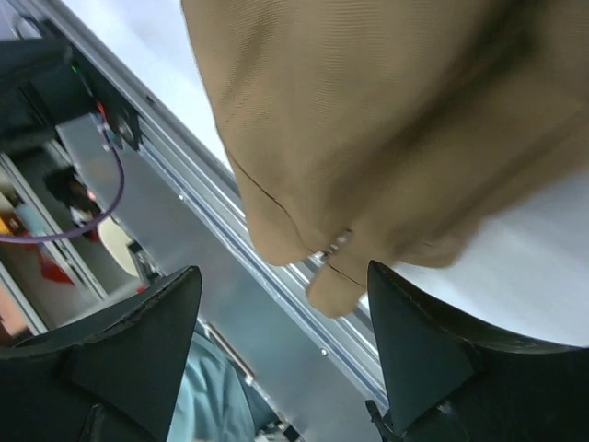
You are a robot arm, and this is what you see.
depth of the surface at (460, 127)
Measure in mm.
130 mm

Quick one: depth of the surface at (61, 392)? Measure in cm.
6.1 cm

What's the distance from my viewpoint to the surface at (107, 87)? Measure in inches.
16.0 in

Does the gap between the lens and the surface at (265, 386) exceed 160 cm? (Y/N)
N

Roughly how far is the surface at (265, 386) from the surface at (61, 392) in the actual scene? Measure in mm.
688 mm

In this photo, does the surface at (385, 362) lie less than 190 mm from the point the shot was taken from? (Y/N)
Y

